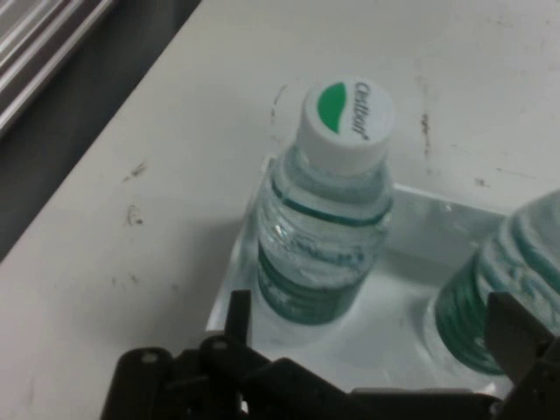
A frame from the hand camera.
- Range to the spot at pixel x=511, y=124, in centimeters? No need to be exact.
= 39
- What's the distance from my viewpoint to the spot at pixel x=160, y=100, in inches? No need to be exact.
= 15
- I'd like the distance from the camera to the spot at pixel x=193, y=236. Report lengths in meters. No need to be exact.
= 0.34
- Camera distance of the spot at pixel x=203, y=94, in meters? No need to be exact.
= 0.39
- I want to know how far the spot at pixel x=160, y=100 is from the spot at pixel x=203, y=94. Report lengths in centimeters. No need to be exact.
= 3
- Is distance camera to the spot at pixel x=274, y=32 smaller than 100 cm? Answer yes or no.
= Yes.
